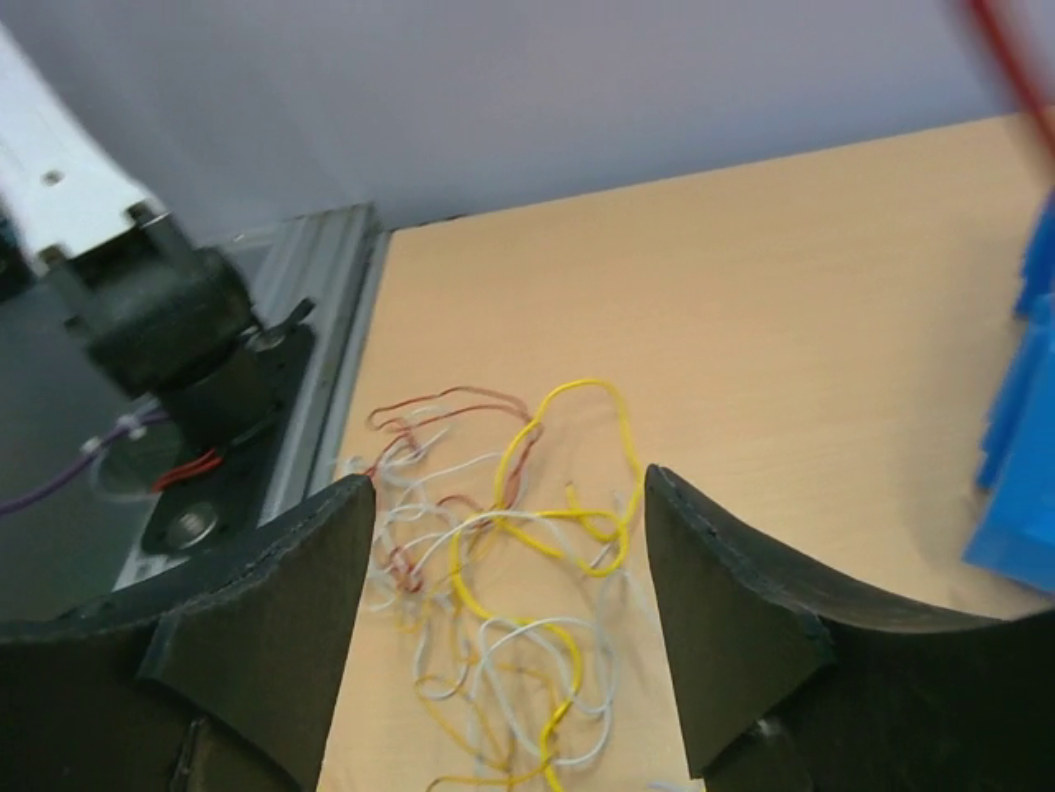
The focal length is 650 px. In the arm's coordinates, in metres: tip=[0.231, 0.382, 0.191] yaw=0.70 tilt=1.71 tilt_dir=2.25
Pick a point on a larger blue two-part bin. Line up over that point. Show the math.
Larger blue two-part bin: at (1012, 543)
Spot straight below the gripper: (586, 758)
Error right in the picture ≈ 0.168 m
Error up in the picture ≈ 0.044 m
Picture right, in the arm's axes = (cos(yaw), sin(yaw)) = (cos(0.70), sin(0.70)) = (0.765, 0.644)
Picture up, in the arm's axes = (-sin(yaw), cos(yaw)) = (-0.644, 0.765)
Move = error right * picture right + error up * picture up = 0.168 * (0.765, 0.644) + 0.044 * (-0.644, 0.765) = (0.100, 0.142) m
New position = tip + move = (0.231, 0.382) + (0.100, 0.142) = (0.331, 0.524) m
Length of the move = sqrt(0.100^2 + 0.142^2) = 0.174 m
Already lined up (within 0.02 m)? 0.174 >= 0.02, so no
